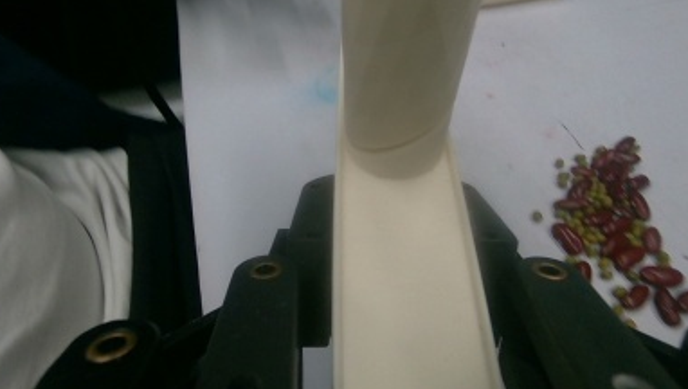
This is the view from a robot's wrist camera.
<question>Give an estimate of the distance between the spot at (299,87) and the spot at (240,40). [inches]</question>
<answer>Somewhere around 3 in.</answer>
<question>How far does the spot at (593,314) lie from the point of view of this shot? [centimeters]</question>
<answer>Close to 6 cm.</answer>
